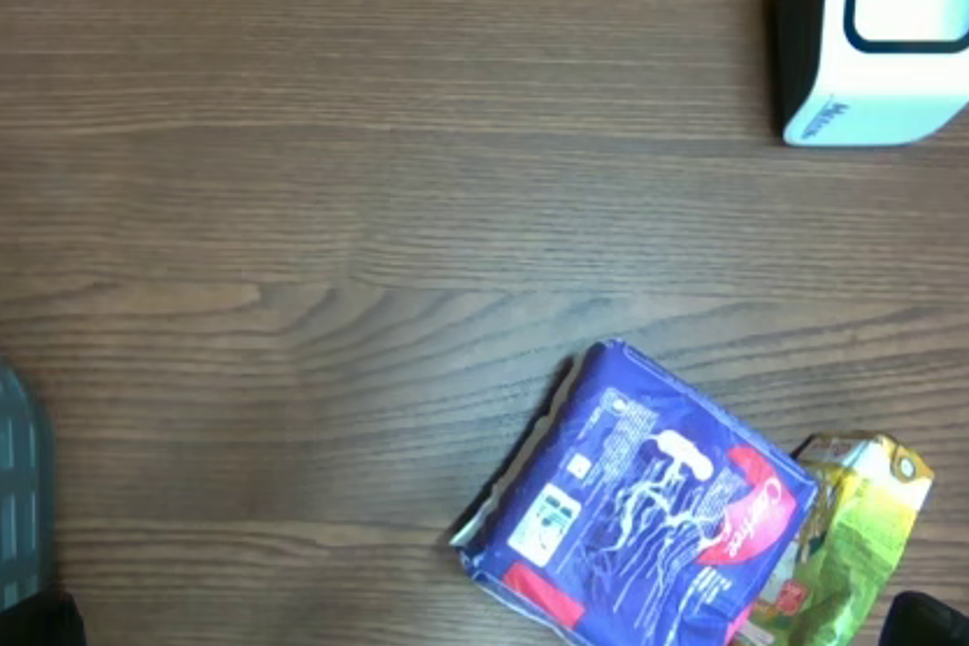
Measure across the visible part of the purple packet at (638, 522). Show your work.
True size ≈ 12.6 cm
Endpoints: (563, 635), (716, 405)
Size in pixels = √((716 - 563)² + (635 - 405)²) = 276 px
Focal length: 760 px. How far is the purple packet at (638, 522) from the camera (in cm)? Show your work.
Depth = focal length × true size / size in pixels = 760 × 12.6 / 276 = 34.7 cm
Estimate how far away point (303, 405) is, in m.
0.396
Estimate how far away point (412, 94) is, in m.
0.419
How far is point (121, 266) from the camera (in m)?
0.398
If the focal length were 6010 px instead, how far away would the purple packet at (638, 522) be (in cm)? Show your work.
Depth = focal length × true size / size in pixels = 6010 × 12.6 / 276 = 274.4 cm
